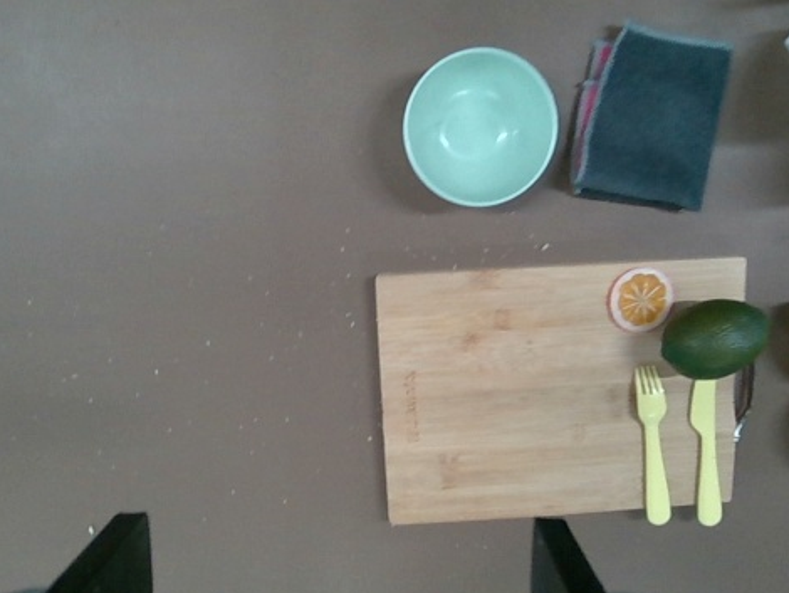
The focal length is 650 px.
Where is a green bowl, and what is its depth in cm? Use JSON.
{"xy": [480, 113], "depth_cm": 53.7}
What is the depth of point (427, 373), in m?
0.580
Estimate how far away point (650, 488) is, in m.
0.600
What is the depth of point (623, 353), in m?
0.579
